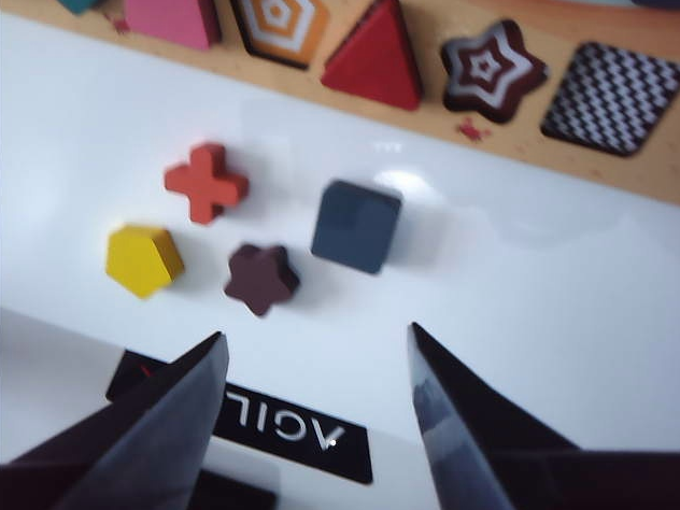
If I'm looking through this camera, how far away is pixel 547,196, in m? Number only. 0.194
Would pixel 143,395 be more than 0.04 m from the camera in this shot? Yes.
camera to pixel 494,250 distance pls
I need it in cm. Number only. 20.9
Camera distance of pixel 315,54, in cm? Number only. 17.9
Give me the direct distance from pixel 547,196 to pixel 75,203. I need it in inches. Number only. 8.7
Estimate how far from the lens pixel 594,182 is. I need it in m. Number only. 0.183
